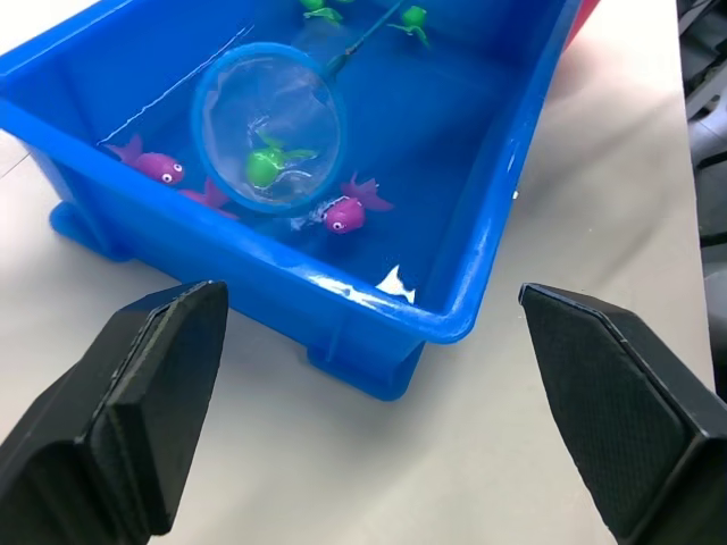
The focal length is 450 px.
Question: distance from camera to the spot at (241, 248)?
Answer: Approximately 5.5 inches

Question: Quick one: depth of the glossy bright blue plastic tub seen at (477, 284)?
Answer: Approximately 5.7 inches

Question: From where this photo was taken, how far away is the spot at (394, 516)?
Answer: Approximately 7.0 inches

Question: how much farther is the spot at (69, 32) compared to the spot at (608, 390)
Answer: Approximately 3.9 inches

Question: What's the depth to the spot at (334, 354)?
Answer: Approximately 7.7 inches

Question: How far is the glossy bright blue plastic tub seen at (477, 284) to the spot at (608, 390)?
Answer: Approximately 3.0 inches

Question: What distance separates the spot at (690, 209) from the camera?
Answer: Approximately 12.7 inches

